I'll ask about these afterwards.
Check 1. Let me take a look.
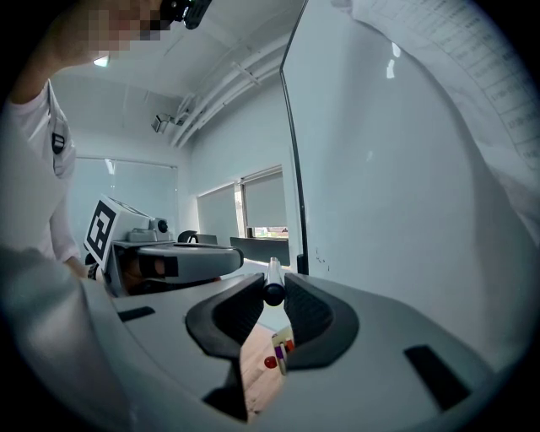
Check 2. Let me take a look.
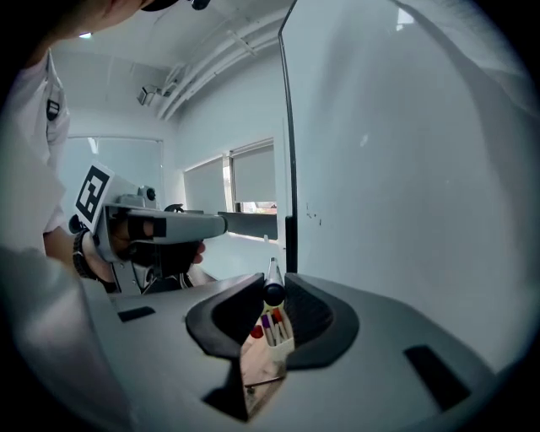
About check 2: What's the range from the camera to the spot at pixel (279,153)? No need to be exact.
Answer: ~1.1 meters
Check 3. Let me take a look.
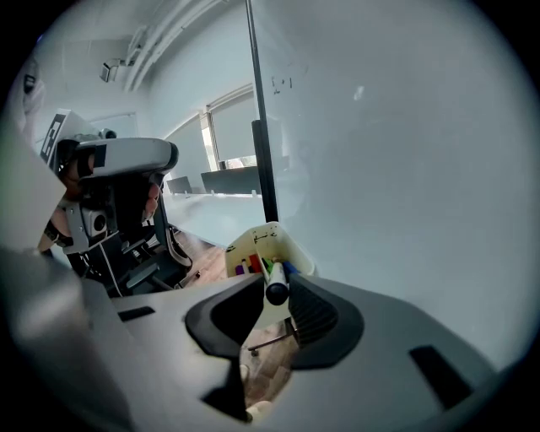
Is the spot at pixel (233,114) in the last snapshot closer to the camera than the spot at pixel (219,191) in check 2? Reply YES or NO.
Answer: YES
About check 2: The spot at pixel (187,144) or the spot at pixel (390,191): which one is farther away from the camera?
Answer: the spot at pixel (187,144)
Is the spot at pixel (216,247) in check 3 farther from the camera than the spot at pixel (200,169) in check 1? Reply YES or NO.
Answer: NO
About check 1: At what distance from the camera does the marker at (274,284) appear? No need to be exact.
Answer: ~0.1 meters
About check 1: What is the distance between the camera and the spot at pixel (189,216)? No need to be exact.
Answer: ~2.4 meters
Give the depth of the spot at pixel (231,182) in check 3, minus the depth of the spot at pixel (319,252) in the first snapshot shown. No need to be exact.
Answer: 1.0 meters
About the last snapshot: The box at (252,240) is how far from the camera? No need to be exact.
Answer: ~0.2 meters
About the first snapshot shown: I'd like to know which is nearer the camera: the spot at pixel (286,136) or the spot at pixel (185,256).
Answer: the spot at pixel (185,256)
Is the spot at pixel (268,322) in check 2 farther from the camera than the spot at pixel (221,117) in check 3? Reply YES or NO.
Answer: NO
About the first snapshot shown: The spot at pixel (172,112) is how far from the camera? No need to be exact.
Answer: ~1.7 meters
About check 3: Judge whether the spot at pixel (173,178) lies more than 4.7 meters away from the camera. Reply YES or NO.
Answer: NO
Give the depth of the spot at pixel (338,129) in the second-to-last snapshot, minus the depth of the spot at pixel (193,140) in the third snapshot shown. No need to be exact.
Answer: -1.3 meters
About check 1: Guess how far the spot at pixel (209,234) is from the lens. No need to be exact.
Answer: ~2.2 meters
